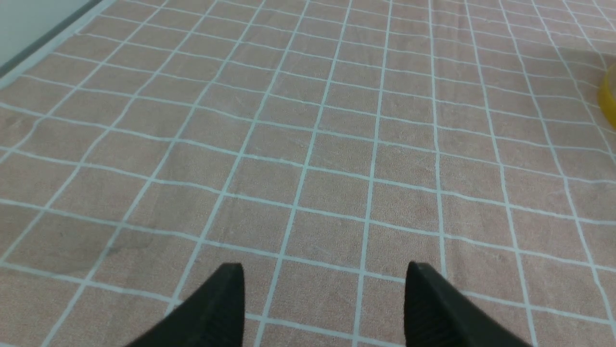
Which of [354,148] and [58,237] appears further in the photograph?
[354,148]

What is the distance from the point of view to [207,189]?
0.277 meters

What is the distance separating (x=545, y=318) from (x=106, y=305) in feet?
0.759

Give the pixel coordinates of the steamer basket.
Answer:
[609,96]

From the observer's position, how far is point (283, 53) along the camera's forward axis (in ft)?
1.347

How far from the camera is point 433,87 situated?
15.68 inches

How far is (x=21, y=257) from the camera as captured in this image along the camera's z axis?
22.8 cm

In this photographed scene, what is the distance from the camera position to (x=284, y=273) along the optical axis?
0.240 metres

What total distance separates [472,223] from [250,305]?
15.4 cm

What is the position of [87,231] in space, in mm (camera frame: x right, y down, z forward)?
(-125, 29, 245)

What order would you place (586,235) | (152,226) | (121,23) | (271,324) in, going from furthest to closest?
(121,23) > (586,235) > (152,226) > (271,324)

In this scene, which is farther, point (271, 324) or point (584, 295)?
point (584, 295)

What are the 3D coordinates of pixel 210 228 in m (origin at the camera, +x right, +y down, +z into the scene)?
(-0.060, 0.029, 0.256)

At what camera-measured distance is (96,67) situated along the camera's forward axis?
1.180 feet

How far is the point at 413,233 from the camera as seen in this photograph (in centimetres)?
27.2

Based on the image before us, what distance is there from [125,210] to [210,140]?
0.080 m

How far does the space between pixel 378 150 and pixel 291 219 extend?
97 millimetres

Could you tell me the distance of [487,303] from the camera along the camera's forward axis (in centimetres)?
24.3
